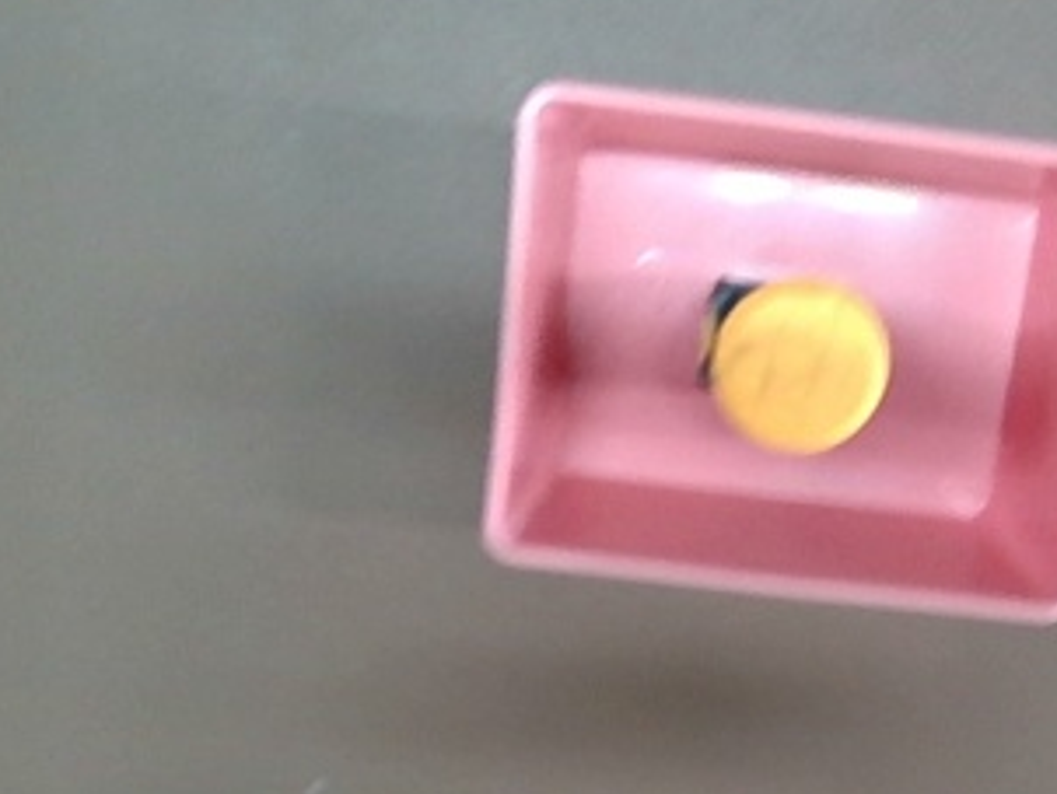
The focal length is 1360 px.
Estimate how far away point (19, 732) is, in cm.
40.2
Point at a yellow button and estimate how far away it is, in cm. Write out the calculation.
Location: (799, 355)
Edges: (708, 365), (887, 365)
Apparent size = 887 - 708 = 179 px
True size ≈ 4.0 cm
Depth = focal length × true size / apparent size = 1360 × 4.0 / 179 = 30.4 cm
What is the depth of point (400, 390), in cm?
38.2
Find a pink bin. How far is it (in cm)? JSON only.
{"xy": [992, 250], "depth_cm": 37.5}
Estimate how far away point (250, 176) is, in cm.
36.6
